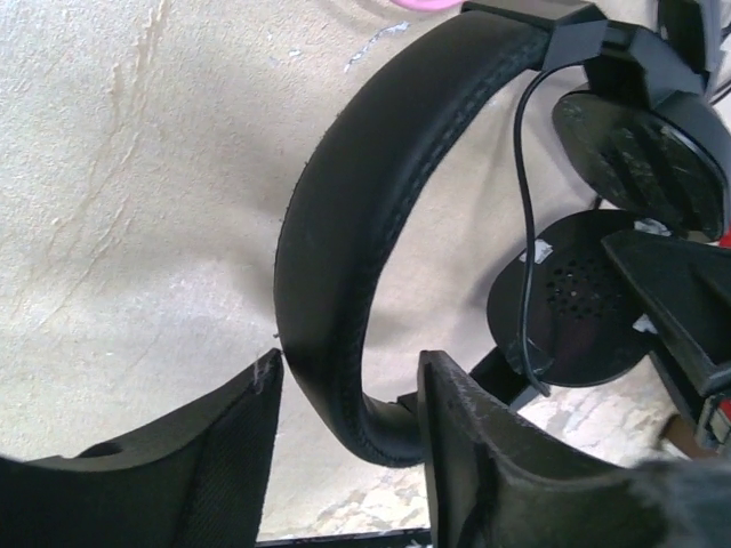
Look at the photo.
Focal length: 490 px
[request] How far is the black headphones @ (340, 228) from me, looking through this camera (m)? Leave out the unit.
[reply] 0.109
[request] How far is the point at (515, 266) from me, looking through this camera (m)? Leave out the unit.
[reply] 0.233
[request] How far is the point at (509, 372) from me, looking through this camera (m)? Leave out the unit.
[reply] 0.217
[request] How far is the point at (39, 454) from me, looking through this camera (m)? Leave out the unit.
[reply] 0.179
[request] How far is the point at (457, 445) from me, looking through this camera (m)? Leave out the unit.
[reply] 0.093
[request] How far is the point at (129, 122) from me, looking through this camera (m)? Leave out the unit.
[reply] 0.153
